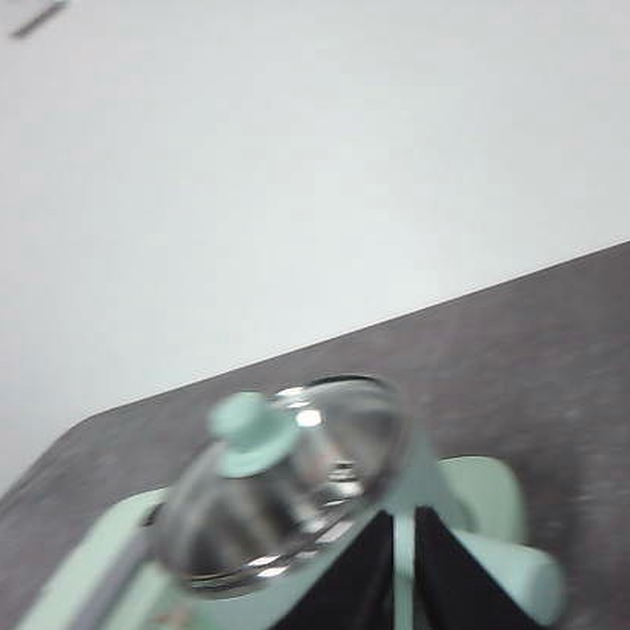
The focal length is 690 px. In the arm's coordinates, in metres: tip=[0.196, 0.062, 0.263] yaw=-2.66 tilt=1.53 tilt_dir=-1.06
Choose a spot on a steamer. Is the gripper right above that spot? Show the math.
Steamer: pixel (289, 478)
Spot straight below the gripper: below the picture
Error right in the picture ≈ -0.126 m
Error up in the picture ≈ 0.238 m
Picture right, in the arm's axes = (cos(yaw), sin(yaw)) = (cos(-2.66), sin(-2.66)) = (-0.886, -0.463)
Picture up, in the arm's axes = (-sin(yaw), cos(yaw)) = (0.463, -0.886)
Move = error right × picture right + error up × picture up = -0.126 × (-0.886, -0.463) + 0.238 × (0.463, -0.886) = (0.222, -0.153) m
New position = tip + move = (0.196, 0.062) + (0.222, -0.153) = (0.418, -0.091) m
Distance to move = √(0.222² + (-0.153)²) = 0.270 m
Lined up (within 0.02 m)? 0.270 ≥ 0.02, so no
